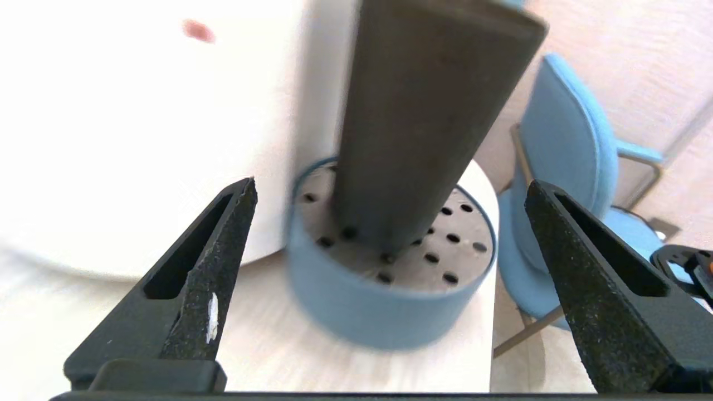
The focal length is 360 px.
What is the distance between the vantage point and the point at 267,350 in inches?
7.67

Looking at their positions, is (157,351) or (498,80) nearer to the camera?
(157,351)

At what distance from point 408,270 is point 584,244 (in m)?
0.107

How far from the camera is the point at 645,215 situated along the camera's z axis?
125.5 centimetres

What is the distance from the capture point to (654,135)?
1.125 metres

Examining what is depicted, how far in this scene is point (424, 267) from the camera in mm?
198

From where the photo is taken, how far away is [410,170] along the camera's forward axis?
162 mm

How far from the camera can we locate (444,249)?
214 mm

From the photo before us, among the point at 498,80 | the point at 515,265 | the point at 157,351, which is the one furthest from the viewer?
the point at 515,265

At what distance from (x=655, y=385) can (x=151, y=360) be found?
92 mm

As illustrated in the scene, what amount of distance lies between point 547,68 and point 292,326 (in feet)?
2.673

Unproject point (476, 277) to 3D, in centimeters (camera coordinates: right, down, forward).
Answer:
(6.6, 4.0, 20.0)

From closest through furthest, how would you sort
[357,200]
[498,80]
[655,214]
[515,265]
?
[498,80] → [357,200] → [515,265] → [655,214]

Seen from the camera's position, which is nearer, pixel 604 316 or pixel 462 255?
pixel 604 316

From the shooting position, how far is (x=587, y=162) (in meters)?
0.601

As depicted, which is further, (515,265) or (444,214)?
(515,265)

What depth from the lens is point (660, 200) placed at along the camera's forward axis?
3.997 feet

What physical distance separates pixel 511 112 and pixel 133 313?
47.03 inches

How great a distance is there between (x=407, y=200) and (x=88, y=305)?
17.9cm

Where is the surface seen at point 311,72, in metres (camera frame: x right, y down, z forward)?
(-0.019, -0.059, 0.161)

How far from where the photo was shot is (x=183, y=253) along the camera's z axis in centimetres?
9.3

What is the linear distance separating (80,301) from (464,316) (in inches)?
8.84

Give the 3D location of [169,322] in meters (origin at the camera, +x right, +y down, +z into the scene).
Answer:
(-0.037, 0.024, 0.072)
